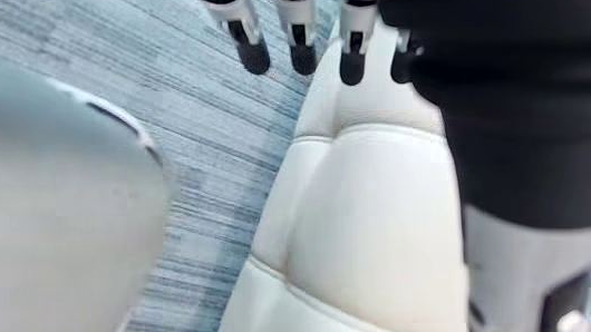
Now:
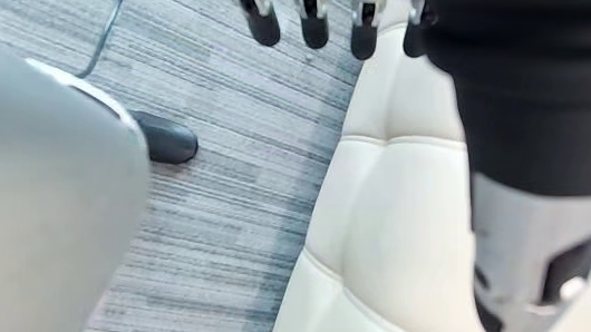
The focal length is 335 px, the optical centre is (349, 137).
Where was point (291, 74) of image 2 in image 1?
[243, 80]
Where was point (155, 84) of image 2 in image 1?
[95, 81]
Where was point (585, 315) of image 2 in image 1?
hidden
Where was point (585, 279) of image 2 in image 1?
on the gripper
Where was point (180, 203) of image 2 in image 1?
hidden
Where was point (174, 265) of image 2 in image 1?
hidden
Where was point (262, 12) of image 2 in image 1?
moved
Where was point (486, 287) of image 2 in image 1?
on the gripper
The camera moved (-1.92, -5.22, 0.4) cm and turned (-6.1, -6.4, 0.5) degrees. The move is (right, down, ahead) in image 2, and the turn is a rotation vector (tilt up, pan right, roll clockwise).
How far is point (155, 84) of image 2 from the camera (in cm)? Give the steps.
Same point in image 1: (95, 81)
Lens distortion: small
Corrected for the turn = (95, 81) rotated by (6.1, 6.4, -0.5) degrees = (144, 51)
Shift in y = 51 − 84 = -33 px
Pixels from centre = 51 − 137 = -86 px
Depth = (focal length × move down − pixels from centre × move ahead) ÷ shift = (335 × (-5.22) − (-86) × 0.4) ÷ (-33) = (-1748.7 − (-34.4)) ÷ (-33) = -1714.3 ÷ (-33) = 51.9 cm
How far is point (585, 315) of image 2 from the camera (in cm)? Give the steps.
Same point in image 1: hidden, so can't triangulate
Depth by eye ≈ 31.0 cm
